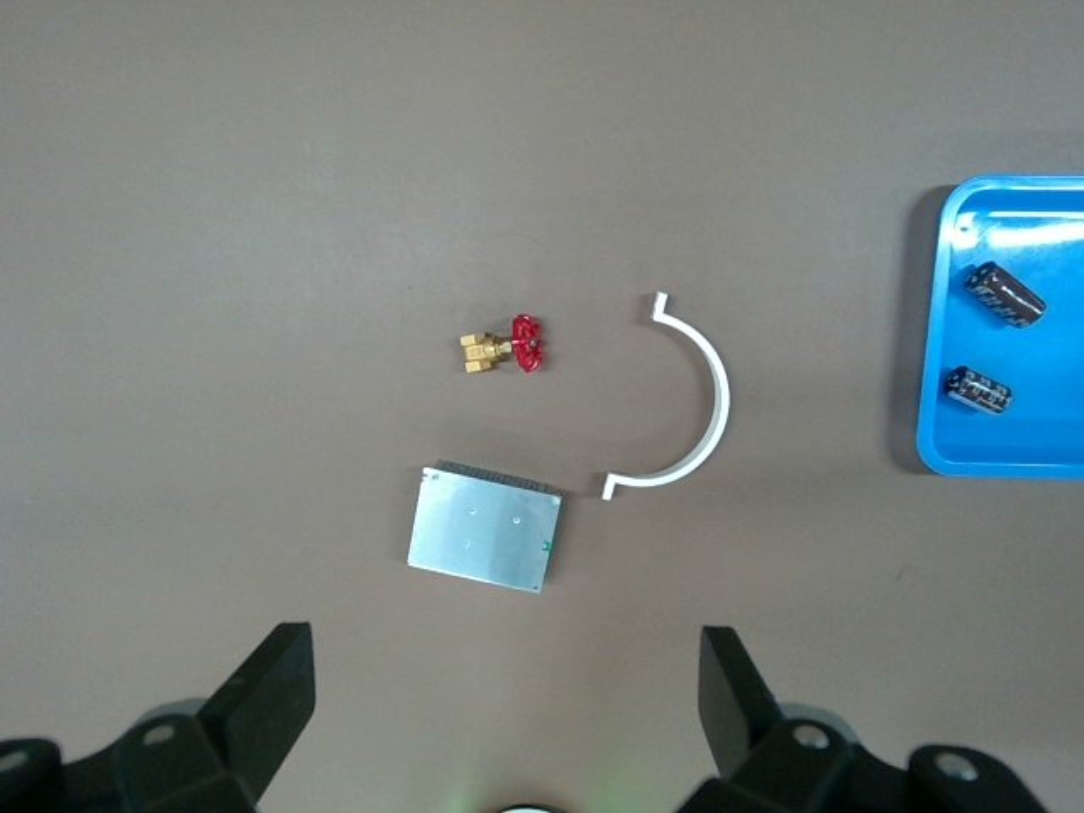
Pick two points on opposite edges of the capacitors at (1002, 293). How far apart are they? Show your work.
Real size ≈ 6.9 cm
Edges: (972, 270), (1036, 320)
Size in the image = √((1036 - 972)² + (320 - 270)²) = 81 px
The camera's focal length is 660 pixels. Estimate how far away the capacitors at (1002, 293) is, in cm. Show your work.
Distance = focal length · real size / size in the image = 660 · 6.9 / 81 = 56.2 cm
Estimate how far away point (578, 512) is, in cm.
64.6
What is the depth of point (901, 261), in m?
0.596
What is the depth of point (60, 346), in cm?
63.8
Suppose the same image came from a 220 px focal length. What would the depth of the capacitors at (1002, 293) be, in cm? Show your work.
Distance = focal length · real size / size in the image = 220 · 6.9 / 81 = 18.7 cm
